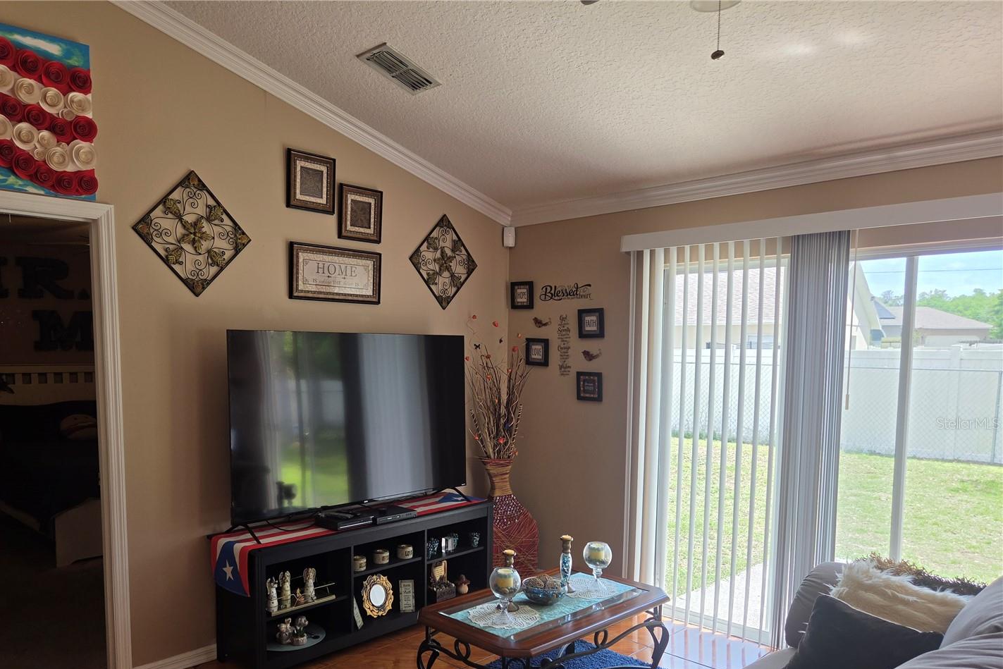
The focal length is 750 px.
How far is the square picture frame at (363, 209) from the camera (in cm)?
408.8
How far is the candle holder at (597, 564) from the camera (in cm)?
325.5
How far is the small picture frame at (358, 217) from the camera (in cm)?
408.8
